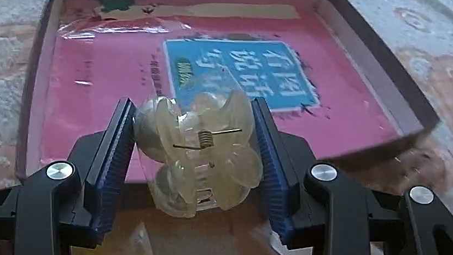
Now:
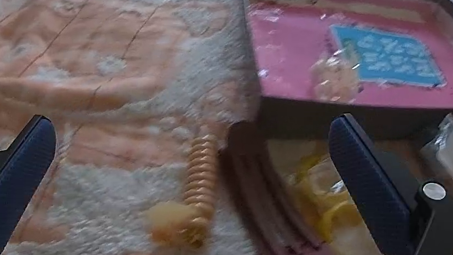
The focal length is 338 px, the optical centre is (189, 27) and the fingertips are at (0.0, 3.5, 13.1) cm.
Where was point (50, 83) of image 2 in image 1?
out of view
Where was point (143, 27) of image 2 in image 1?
out of view
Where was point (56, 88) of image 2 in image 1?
out of view
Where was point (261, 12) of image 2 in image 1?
[78, 33]
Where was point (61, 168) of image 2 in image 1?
out of view
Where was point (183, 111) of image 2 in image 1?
out of view
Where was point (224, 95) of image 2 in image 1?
[9, 157]
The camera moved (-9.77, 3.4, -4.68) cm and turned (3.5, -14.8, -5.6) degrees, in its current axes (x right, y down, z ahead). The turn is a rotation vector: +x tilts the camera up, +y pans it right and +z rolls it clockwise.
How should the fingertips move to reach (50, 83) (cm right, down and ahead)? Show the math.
In image 1: out of view, so can't triangulate
Estimated depth ≈ 22.7 cm
Right of the camera ≈ -10.0 cm
Down from the camera ≈ 4.0 cm
From the fingertips = (right, down, depth) - fingertips = (-10.0, 4.0, 22.7) - (0.0, 3.5, 13.1) = (-10.0, 0.5, 9.6) cm
Between the fingers? no
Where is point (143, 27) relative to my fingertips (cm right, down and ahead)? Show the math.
In image 1: out of view, so can't triangulate
Estimated depth ≈ 31.9 cm
Right of the camera = (x - centre x) · depth / focal length = (143 - 189) · 31.9 / 338 = -4.3 cm
Down from the camera = (y - centre y) · depth / focal length = (27 - 27) · 31.9 / 338 = 0.0 cm
From the fingertips = (right, down, depth) - fingertips = (-4.3, 0.0, 31.9) - (0.0, 3.5, 13.1) = (-4.3, -3.5, 18.8) cm
Between the fingers? no
